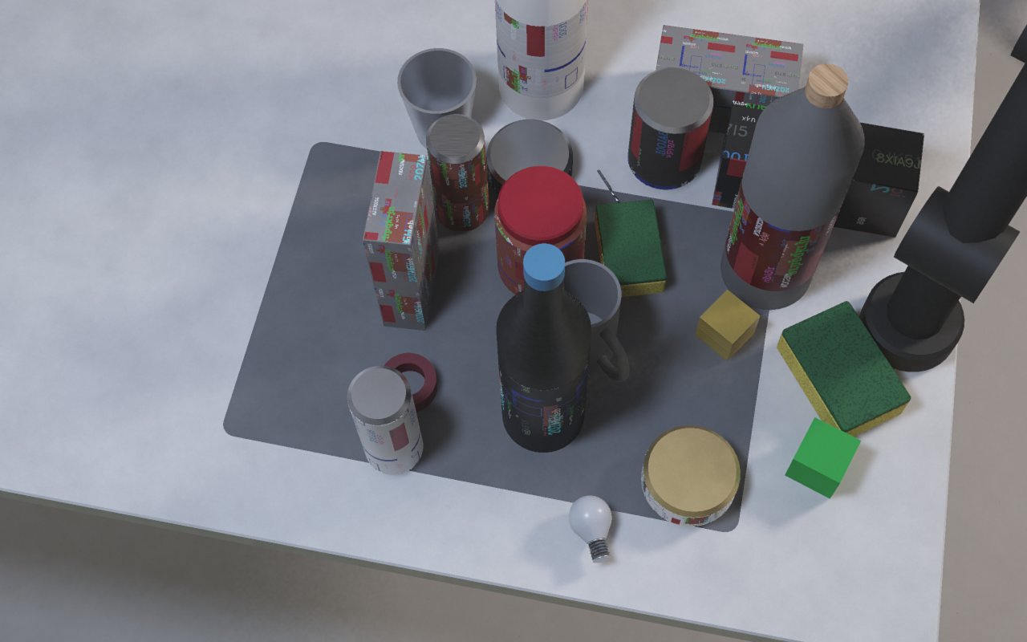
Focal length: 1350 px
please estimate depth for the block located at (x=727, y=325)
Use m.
1.24 m
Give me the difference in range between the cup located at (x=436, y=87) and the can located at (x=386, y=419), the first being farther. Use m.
0.25 m
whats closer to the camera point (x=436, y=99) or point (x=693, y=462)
point (x=693, y=462)
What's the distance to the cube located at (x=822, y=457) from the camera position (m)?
1.18 m
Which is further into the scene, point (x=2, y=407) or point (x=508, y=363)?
point (x=2, y=407)
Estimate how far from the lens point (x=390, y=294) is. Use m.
1.22 m
